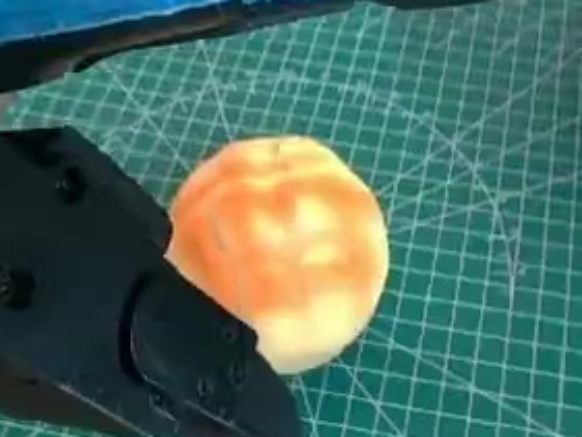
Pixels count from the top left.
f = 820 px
Which one is more distant from the lens: the spot at 40,106 or the spot at 568,313? the spot at 40,106
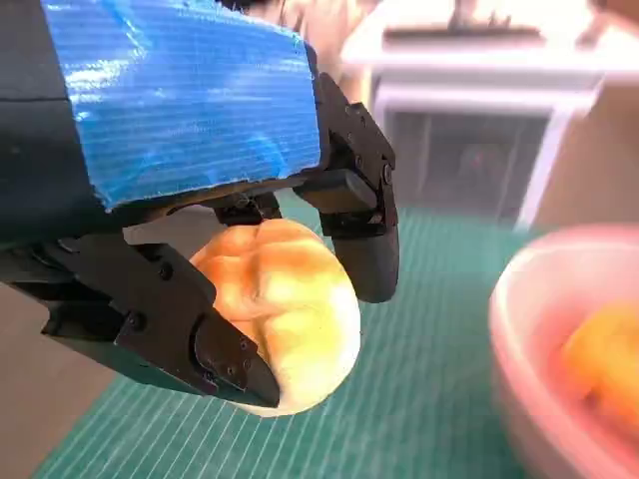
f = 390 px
Which one is more distant from the lens: the spot at 20,64 or the spot at 23,420? the spot at 23,420
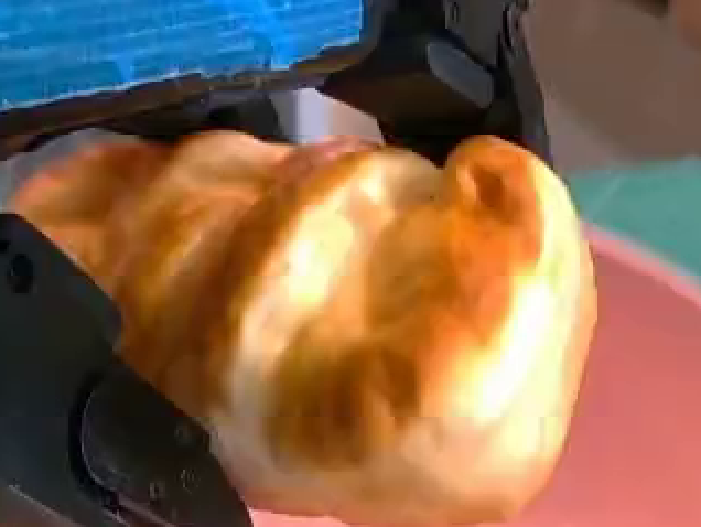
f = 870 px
Which one is more distant from the lens: the spot at 602,95 or the spot at 624,214? the spot at 602,95
